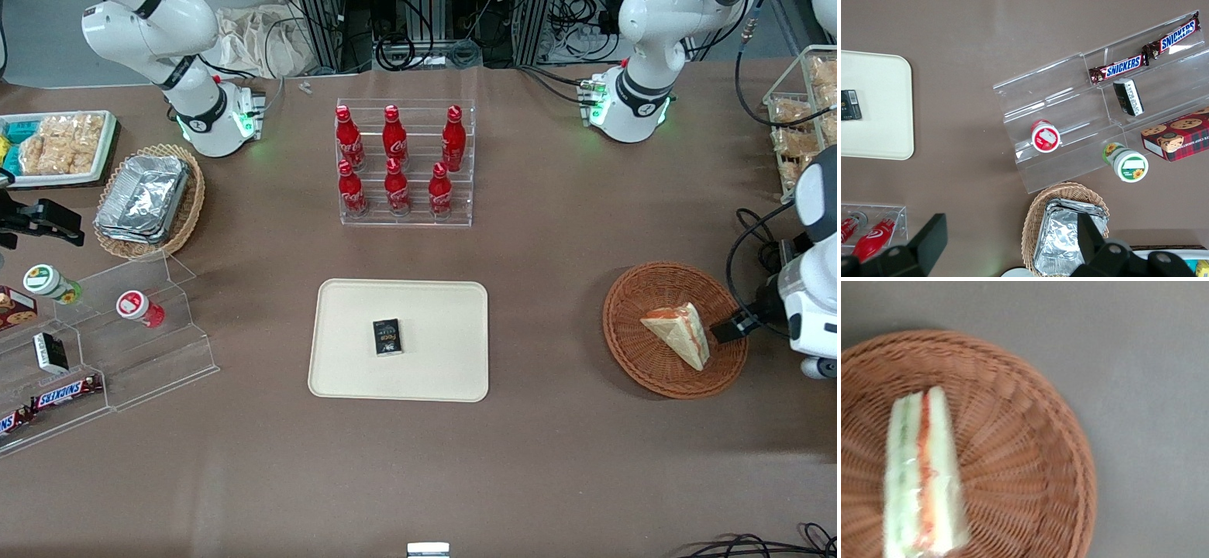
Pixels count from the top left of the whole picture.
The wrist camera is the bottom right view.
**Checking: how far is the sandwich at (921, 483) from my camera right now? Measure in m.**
Approx. 0.332 meters.

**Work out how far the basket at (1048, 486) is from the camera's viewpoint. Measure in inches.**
Approx. 16.5 inches.

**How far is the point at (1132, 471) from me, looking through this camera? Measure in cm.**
Approx. 43.8 centimeters.

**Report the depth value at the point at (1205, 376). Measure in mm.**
Approx. 430 millimeters.

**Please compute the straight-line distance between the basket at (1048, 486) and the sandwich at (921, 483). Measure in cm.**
Approx. 13.5 centimeters.

